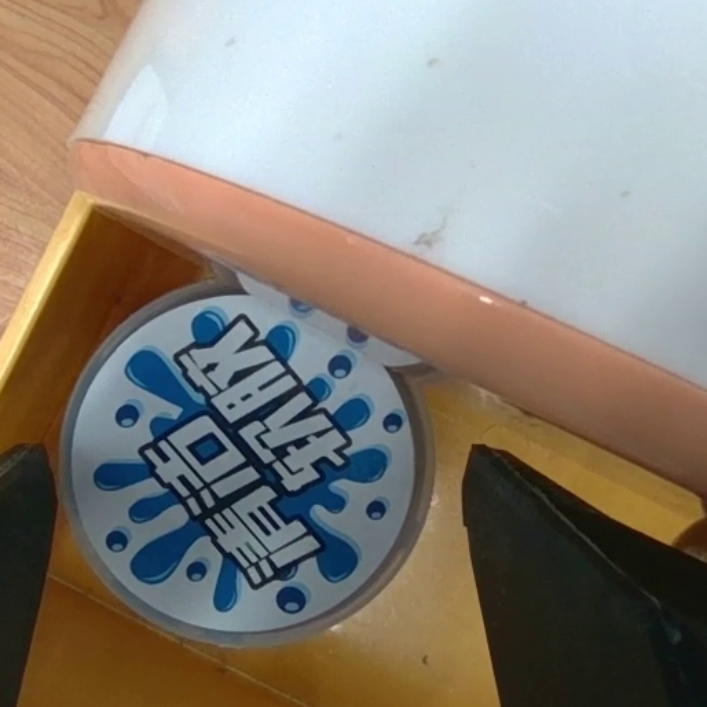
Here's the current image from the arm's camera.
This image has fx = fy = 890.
Is the round canister at (244, 429) too wide for a 0.1 meters grip? Return a boolean. -> False
Toward which side of the image, left or right, must the round canister at (244, 429) move to be horizontally centred? -> Right.
